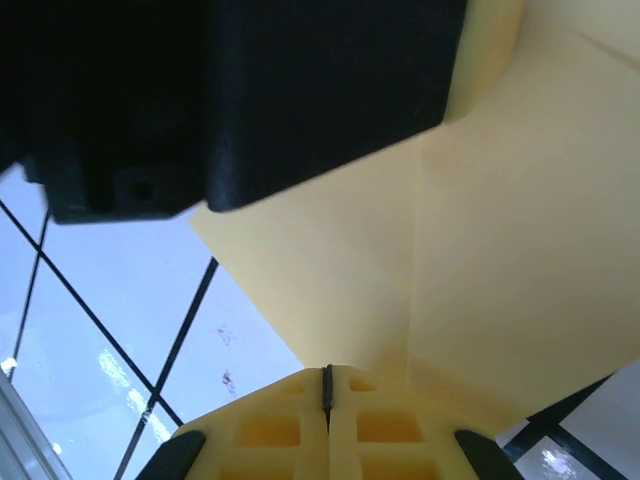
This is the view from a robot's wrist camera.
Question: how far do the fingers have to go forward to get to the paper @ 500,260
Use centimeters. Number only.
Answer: 1

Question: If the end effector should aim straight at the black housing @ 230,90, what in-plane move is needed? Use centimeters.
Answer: left: 1 and up: 7

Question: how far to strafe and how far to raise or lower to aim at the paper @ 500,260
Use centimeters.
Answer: right: 4 and up: 3

